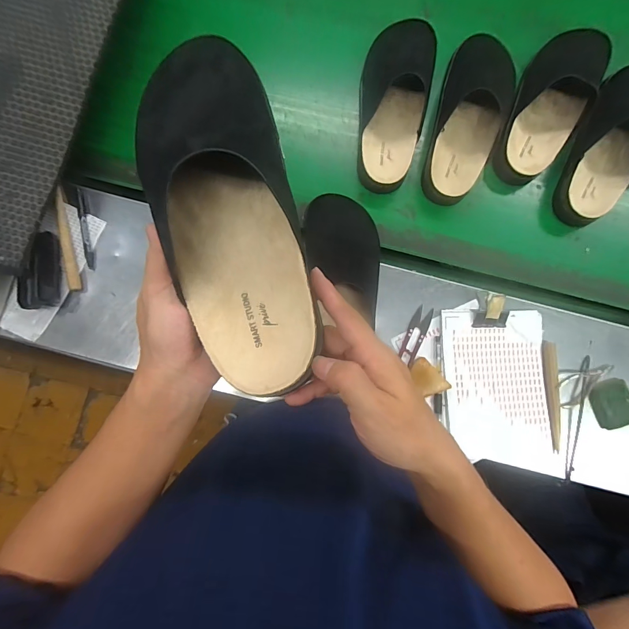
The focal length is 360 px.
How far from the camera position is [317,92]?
60.7cm

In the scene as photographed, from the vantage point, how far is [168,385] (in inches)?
9.59

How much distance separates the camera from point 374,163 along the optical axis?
1.817ft

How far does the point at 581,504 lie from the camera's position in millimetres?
642

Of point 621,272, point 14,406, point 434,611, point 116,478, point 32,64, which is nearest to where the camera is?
point 434,611

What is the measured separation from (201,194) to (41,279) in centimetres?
39.9

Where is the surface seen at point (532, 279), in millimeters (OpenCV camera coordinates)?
(358, -57, 589)

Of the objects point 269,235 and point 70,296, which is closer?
point 269,235

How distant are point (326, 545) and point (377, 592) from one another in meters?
0.041

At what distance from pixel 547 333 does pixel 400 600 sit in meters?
0.482

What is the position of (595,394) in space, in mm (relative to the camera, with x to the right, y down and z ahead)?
(418, 119, 535)

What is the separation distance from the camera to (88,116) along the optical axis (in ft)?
1.712

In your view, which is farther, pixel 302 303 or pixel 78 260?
pixel 78 260

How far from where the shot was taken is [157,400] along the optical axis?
24.3cm

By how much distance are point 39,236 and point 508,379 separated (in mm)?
711

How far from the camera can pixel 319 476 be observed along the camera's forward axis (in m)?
0.302

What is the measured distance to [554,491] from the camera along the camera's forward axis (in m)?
0.652

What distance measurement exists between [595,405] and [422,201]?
0.407 m

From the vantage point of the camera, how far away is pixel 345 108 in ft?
1.965

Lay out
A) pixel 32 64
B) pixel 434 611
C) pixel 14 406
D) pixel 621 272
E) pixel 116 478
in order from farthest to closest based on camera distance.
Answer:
pixel 14 406 > pixel 621 272 > pixel 32 64 > pixel 116 478 > pixel 434 611

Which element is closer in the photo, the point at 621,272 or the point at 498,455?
the point at 498,455

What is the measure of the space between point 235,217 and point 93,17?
516 mm

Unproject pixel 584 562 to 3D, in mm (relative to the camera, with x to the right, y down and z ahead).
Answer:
(410, 375, 545)
